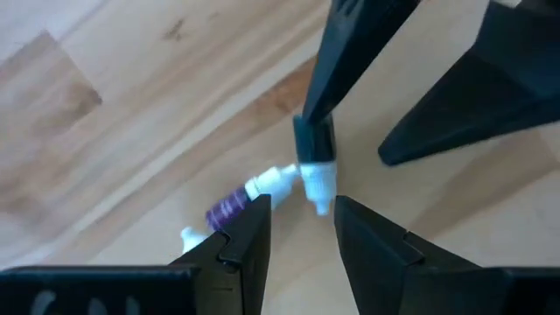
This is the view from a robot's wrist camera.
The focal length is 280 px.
(1) what is distance of the surface at <346, 124> to the camera
Use millimeters. Return JSON.
Solution: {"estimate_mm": 145}
(2) Depth of the surface at <136, 197> minus depth of the surface at <354, 202>, in millimeters? Return JSON.
Solution: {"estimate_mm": 45}
(3) How distant is the surface at <137, 81> from the surface at <411, 180>, in millimeters? Return JSON.
Solution: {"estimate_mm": 148}
